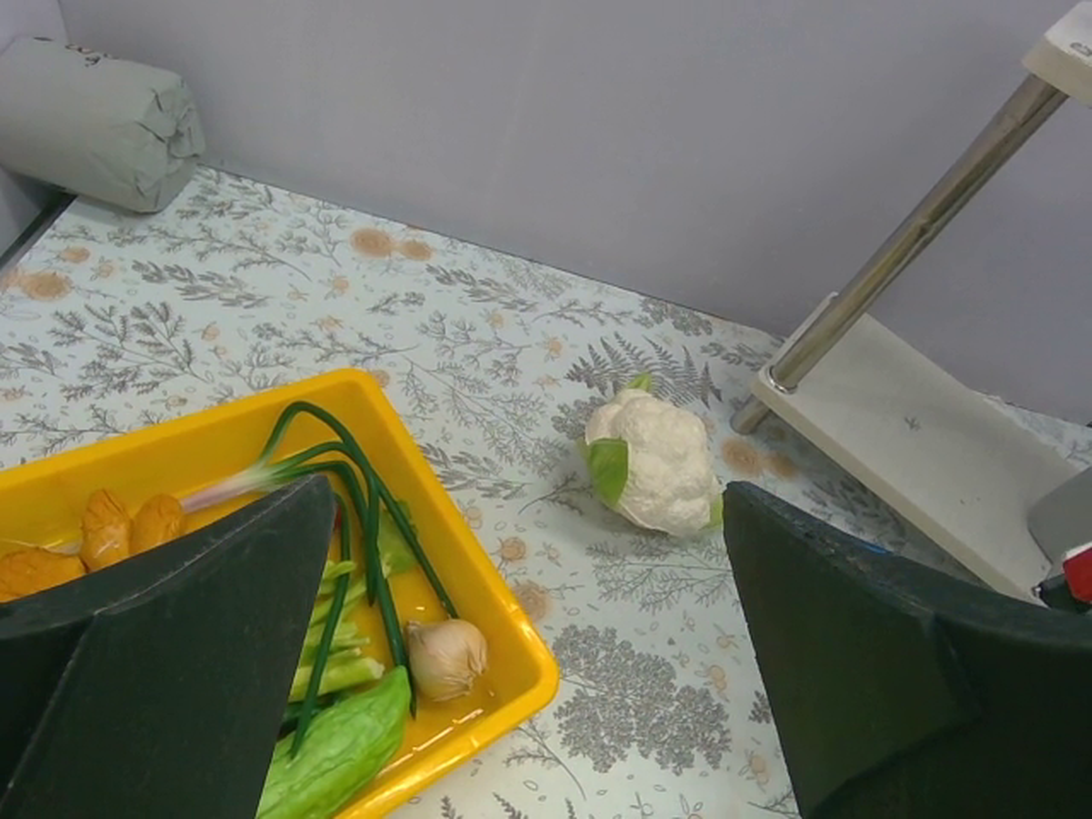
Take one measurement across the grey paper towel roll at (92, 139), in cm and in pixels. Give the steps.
True size ≈ 10.6 cm
Endpoints: (78, 194), (113, 58)
Size in pixels = √((113 - 78)² + (194 - 58)²) = 140 px
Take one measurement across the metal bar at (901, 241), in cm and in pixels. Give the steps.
True size ≈ 26.1 cm
Endpoints: (771, 380), (1048, 86)
Size in pixels = √((1048 - 771)² + (380 - 86)²) = 404 px
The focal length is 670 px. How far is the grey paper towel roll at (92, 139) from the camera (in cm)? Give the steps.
Depth = focal length · true size / size in pixels = 670 · 10.6 / 140 = 50.7 cm
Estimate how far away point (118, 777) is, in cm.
7.5
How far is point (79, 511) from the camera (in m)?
0.374
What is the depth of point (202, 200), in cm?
59.0
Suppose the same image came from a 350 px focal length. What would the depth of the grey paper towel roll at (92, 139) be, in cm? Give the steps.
Depth = focal length · true size / size in pixels = 350 · 10.6 / 140 = 26.5 cm
